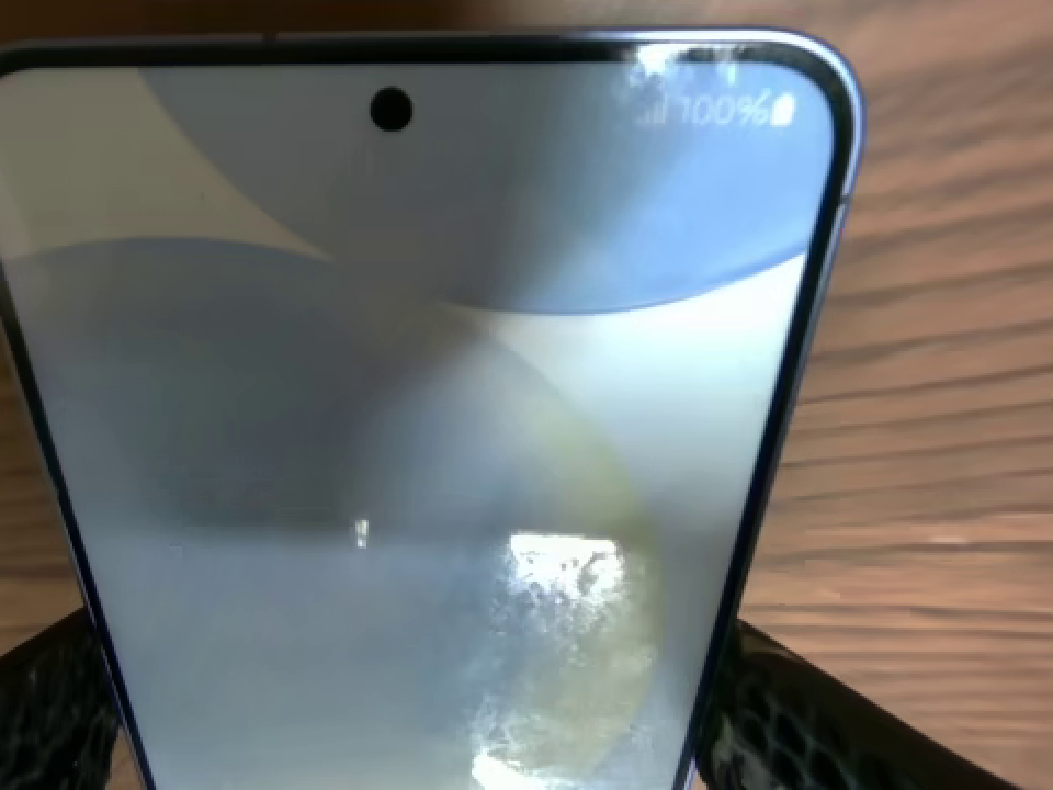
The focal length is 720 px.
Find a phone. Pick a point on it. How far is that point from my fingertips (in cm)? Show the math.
Where the fingertips would meet: pixel (413, 648), depth: about 9.5 cm
Phone: pixel (406, 273), depth: about 6.3 cm
Forward = object depth - fingertip depth = 6.3 - 9.5 = -3.2 cm
Right of the fingertips: about 0.0 cm
Down from the fingertips: about -4.5 cm
Straight-line distance = sqrt(forward^2 + right^2 + down^2) = sqrt((-3.2)^2 + 0.0^2 + (-4.5)^2) = 5.5 cm
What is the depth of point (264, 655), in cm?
8.4
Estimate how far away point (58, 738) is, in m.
0.08
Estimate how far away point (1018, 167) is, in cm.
8.3
